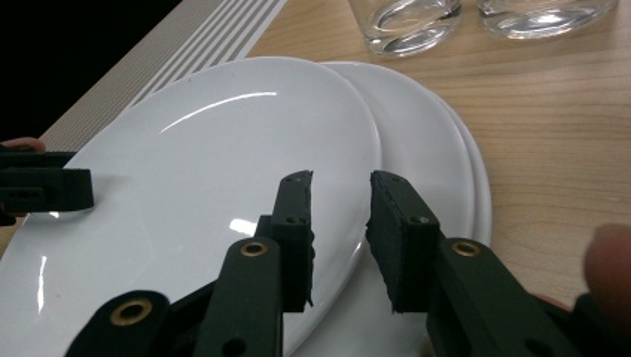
Input: Using depth, how far is pixel [234, 231] from pixel [392, 225]? Tell me briefly.
Output: Approximately 3.9 inches.
Input: Using depth, how far is pixel [439, 259] from pixel [241, 174]? Tell me briefly.
Output: Approximately 5.1 inches.
Input: Using depth, how far is pixel [218, 116] from pixel [85, 301]? Tell me briefly.
Output: Approximately 5.0 inches.
Input: Depth to pixel [392, 225], please. Answer in a sentence.
Output: It's roughly 3.1 inches from the lens.
Input: Can you tell how far pixel [85, 301] is from the camera? Tell me briefly.
Output: Roughly 6.2 inches.
Input: Between pixel [241, 174] and pixel [439, 259], which is nearer the lens? Answer in a sentence.
Output: The nearer one is pixel [439, 259].
Input: Depth reading at pixel [201, 229]? Answer in a sentence.
Output: The camera is 6.6 inches from pixel [201, 229].
